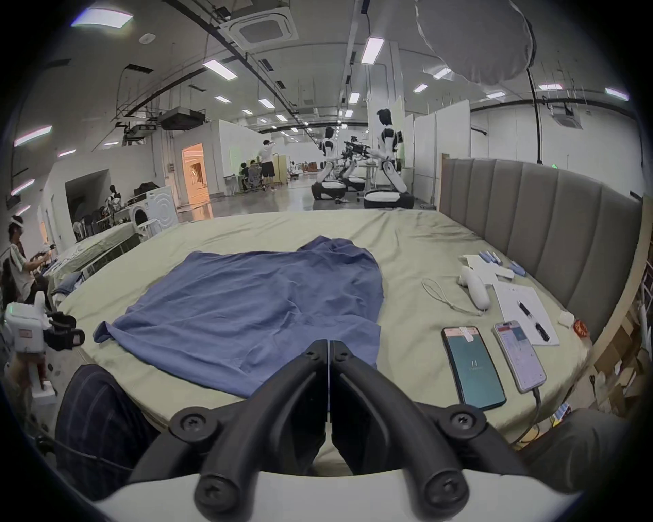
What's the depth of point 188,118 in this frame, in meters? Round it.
That's 4.37 meters.

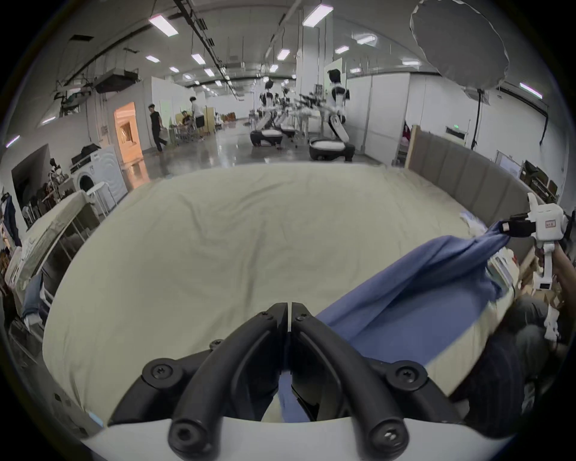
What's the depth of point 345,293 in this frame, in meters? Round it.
That's 0.30 meters.

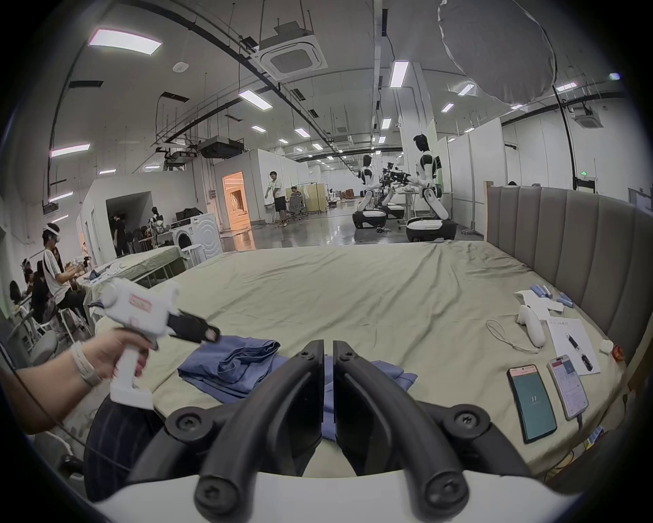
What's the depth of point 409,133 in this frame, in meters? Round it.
That's 4.82 meters.

